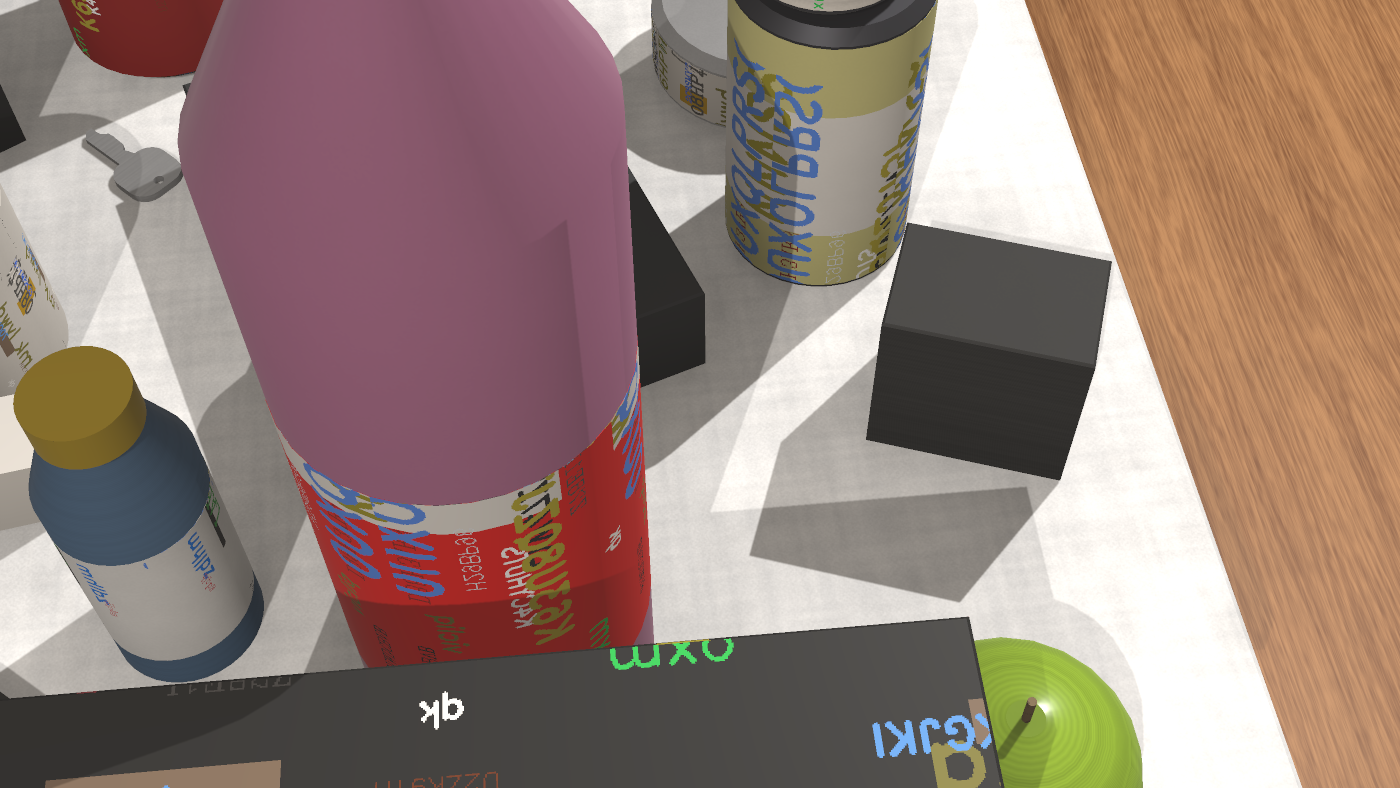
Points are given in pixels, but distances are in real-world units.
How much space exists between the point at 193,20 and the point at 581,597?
0.332 metres

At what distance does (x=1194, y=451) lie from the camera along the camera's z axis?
145.4 centimetres

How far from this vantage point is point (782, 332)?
0.598 m

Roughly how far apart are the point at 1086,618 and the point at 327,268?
0.305 m

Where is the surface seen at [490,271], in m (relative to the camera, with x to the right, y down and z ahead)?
(-0.039, -0.023, 0.318)

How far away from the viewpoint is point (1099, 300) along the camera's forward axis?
524mm

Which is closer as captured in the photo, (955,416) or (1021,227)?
(955,416)

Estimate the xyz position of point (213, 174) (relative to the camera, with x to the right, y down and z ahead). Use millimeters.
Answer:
(-91, -41, 318)

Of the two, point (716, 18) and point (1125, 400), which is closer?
point (1125, 400)

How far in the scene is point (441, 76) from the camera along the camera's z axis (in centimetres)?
29.9

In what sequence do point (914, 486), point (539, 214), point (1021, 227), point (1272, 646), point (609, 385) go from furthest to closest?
point (1272, 646) > point (1021, 227) > point (914, 486) > point (609, 385) > point (539, 214)

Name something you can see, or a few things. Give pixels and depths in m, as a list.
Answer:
- box (987, 350): 0.516 m

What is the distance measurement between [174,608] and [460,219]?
226 mm

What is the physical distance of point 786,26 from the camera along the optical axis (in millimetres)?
514

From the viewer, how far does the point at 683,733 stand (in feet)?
1.099

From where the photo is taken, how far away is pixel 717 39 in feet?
2.078

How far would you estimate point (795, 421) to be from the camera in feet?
1.891

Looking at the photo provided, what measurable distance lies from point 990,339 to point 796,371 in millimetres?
91
